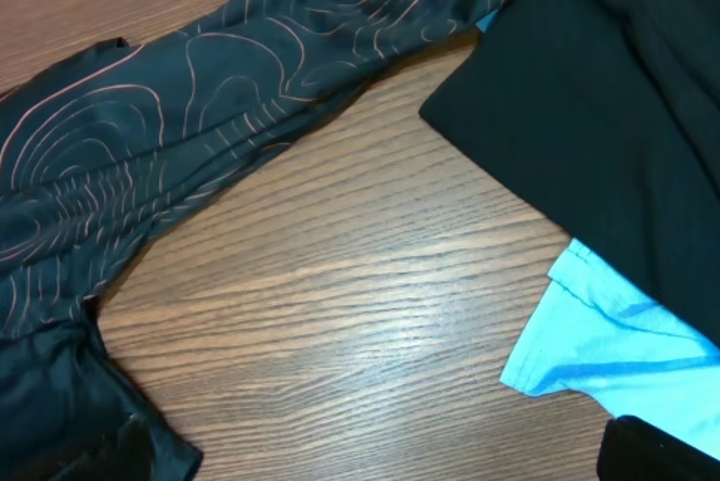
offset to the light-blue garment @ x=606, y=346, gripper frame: Right 13.7 cm, down 9.3 cm, forward 17.0 cm.
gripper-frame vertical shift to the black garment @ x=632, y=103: Up 3.7 cm.
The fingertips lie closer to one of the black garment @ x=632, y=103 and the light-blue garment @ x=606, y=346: the light-blue garment.
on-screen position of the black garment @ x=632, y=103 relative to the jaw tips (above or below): Above.
